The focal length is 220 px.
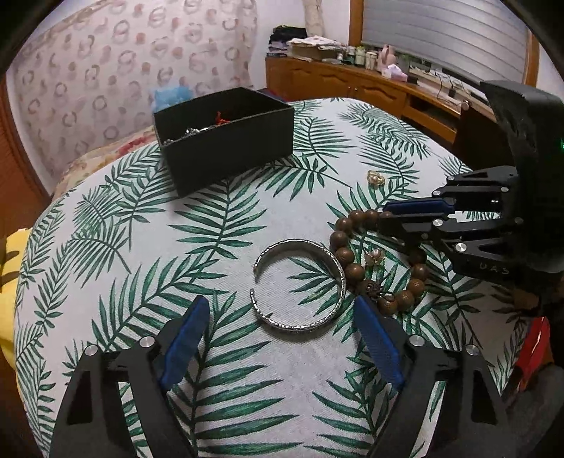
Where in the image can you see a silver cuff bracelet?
[303, 282]

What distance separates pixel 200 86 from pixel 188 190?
2.015 meters

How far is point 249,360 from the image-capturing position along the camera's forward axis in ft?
0.347

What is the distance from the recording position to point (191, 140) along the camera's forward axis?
150mm

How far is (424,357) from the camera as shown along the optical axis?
56mm

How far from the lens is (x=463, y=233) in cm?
9.7

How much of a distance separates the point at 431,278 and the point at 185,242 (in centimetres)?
19.0

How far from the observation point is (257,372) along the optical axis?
101 mm

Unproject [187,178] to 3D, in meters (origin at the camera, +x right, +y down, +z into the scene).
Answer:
(-0.083, -0.054, 0.174)

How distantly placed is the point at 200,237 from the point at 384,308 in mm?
137

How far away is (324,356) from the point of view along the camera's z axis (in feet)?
0.350

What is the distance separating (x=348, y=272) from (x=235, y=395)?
3.86 inches

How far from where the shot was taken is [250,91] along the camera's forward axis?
0.748 feet

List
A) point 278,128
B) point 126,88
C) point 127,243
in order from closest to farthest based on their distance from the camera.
1. point 127,243
2. point 278,128
3. point 126,88

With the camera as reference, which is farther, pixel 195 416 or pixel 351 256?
pixel 351 256

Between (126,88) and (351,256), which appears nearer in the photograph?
(351,256)

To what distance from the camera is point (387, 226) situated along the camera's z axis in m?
0.149

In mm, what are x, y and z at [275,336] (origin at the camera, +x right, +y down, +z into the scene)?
(-3, 55, 115)
